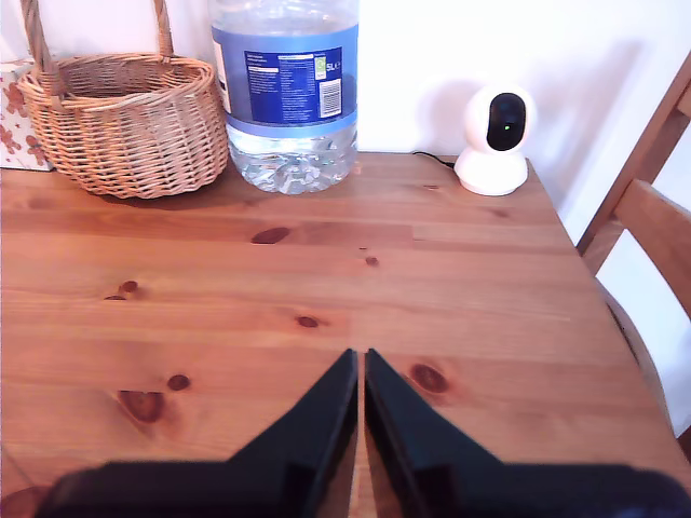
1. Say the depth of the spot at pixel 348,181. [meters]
0.603 m
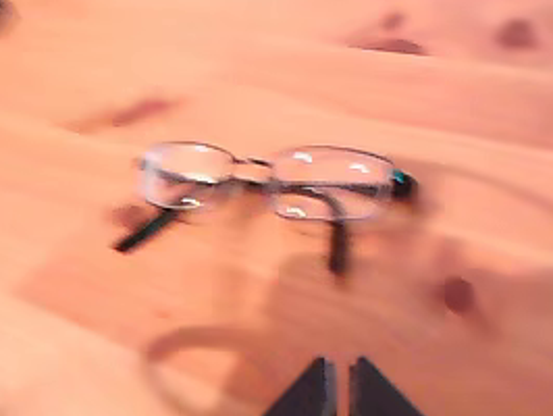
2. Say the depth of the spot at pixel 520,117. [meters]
0.367 m
